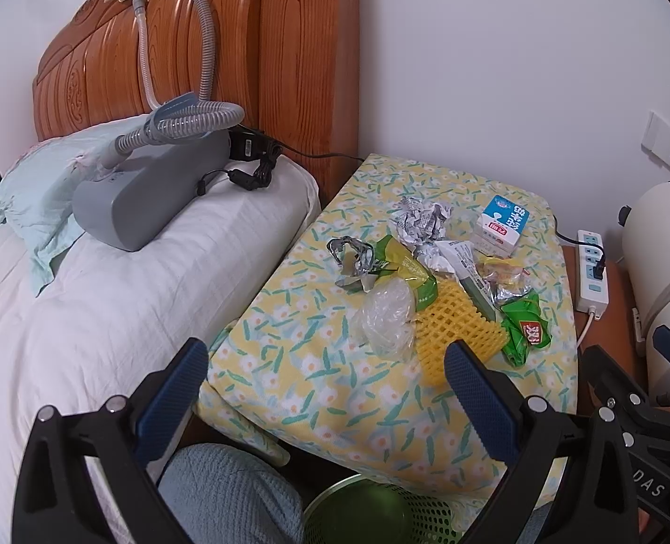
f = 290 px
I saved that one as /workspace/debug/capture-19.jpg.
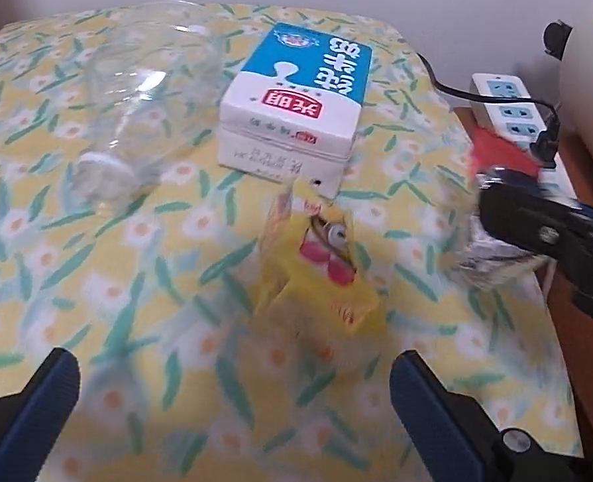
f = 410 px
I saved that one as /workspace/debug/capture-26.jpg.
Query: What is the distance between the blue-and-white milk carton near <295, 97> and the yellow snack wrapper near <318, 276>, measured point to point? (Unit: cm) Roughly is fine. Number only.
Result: 9
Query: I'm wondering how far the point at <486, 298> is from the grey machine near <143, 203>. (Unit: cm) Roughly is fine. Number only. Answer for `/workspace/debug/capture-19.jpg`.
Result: 40
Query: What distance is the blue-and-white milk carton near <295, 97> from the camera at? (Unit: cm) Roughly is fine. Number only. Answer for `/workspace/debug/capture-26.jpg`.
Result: 18
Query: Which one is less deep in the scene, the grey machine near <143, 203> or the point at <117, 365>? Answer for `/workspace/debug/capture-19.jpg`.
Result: point at <117, 365>
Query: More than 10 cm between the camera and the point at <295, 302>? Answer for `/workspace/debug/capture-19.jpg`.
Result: yes
